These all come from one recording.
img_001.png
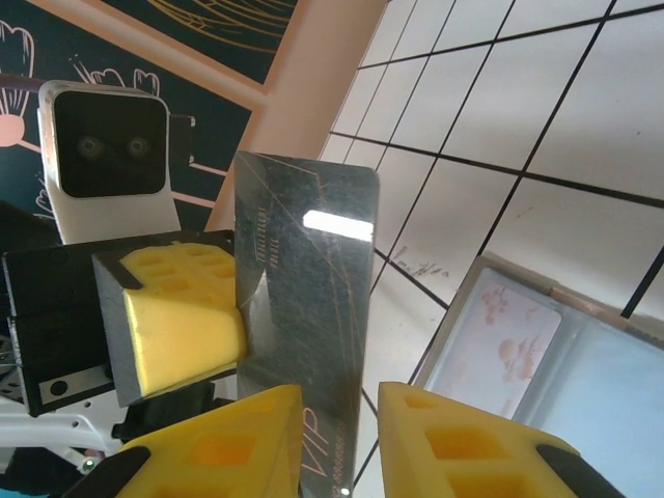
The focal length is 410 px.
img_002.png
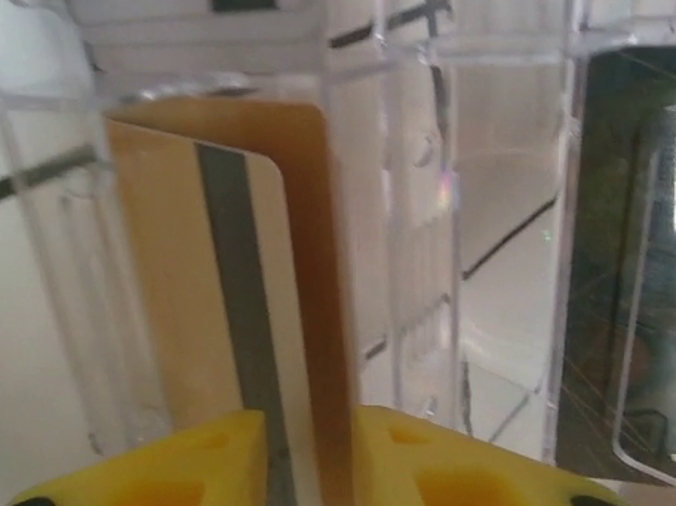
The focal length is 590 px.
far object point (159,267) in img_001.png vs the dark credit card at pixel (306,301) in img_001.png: point (159,267) in img_001.png
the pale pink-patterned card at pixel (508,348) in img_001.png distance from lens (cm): 21.7
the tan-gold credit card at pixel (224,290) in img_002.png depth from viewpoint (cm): 10.0
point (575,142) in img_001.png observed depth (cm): 23.2
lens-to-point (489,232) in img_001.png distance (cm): 26.9
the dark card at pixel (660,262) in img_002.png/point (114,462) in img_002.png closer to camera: point (114,462) in img_002.png
